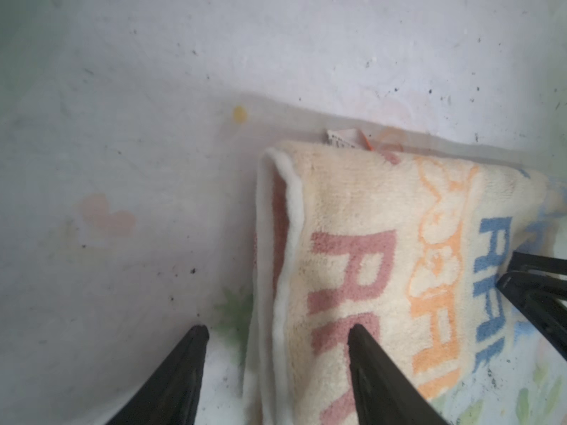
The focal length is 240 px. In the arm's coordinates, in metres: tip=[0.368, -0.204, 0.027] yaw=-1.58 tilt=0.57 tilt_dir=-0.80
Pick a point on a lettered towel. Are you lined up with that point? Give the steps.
Lettered towel: at (389, 235)
Going straight down, the gripper lands at: (276, 342)
Gap right in the picture ~ 0.052 m
Gap up in the picture ~ 0.036 m
Picture right, in the arm's axes = (cos(yaw), sin(yaw)) = (cos(-1.58), sin(-1.58)) = (-0.009, -1.000)
Picture up, in the arm's axes = (-sin(yaw), cos(yaw)) = (1.000, -0.009)
Move = gap right * picture right + gap up * picture up = 0.052 * (-0.009, -1.000) + 0.036 * (1.000, -0.009) = (0.036, -0.052) m
Target = tip + move = (0.368, -0.204) + (0.036, -0.052) = (0.404, -0.256) m
Length of the move = sqrt(0.036**2 + (-0.052)**2) = 0.063 m
Lined up (within 0.02 m)? 0.063 >= 0.02, so no
